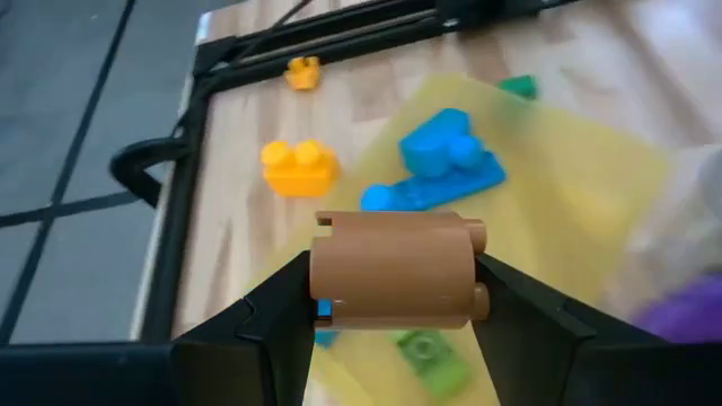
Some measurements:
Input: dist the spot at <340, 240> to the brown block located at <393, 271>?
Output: approx. 0.015m
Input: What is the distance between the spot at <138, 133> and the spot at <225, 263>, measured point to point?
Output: approx. 1.856m
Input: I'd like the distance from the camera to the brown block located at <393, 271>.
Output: approx. 0.087m
